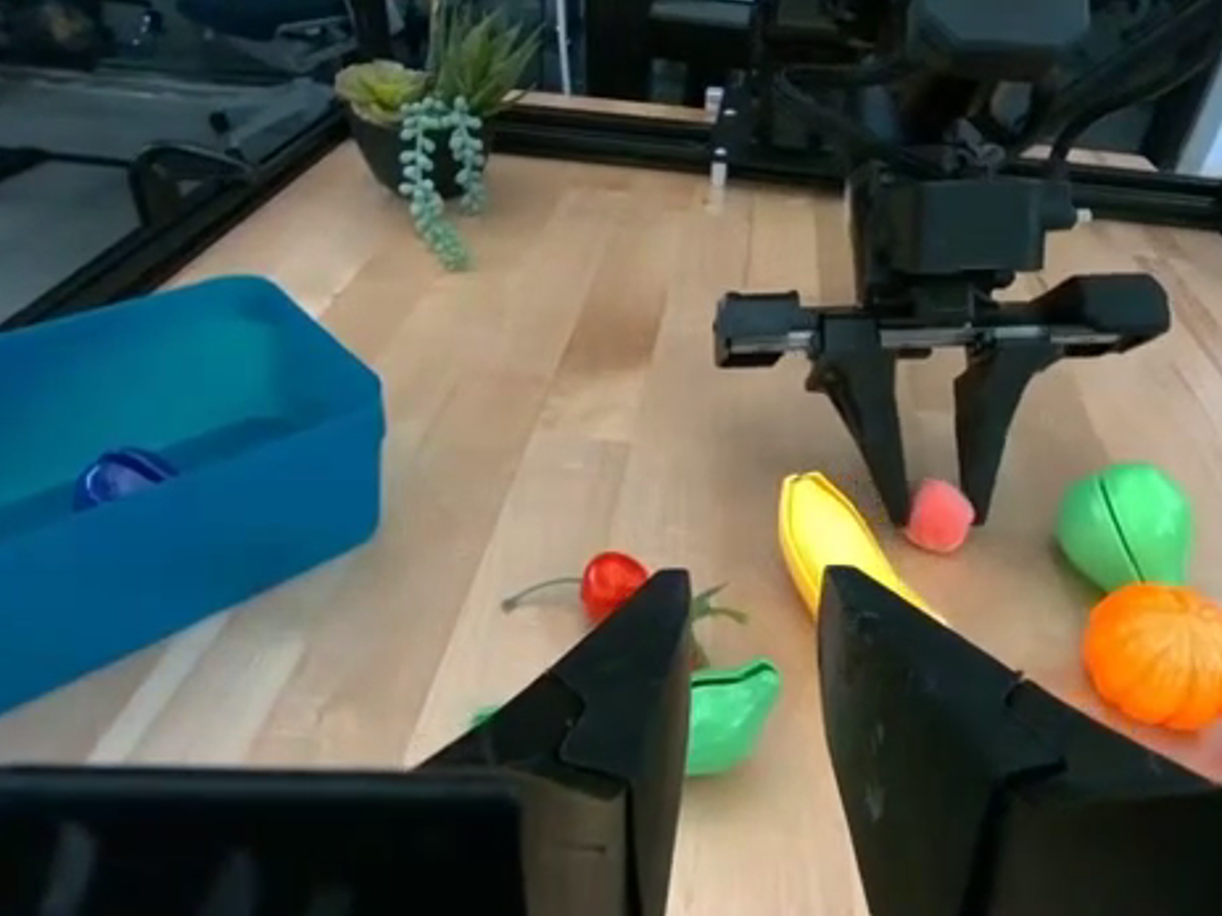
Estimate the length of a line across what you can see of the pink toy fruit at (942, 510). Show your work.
Physical size ~ 2.7 cm
Opposite edges: (932, 551), (949, 487)
Apparent size = sqrt((949 - 932)**2 + (551 - 487)**2) = 66 px
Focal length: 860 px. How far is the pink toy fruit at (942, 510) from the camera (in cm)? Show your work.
Distance = focal length * physical size / apparent size = 860 * 2.7 / 66 = 35.2 cm
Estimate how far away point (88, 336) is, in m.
0.339
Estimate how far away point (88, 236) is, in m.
2.260
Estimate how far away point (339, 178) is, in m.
0.624
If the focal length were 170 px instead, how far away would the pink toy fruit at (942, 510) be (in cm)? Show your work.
Distance = focal length * physical size / apparent size = 170 * 2.7 / 66 = 7.0 cm
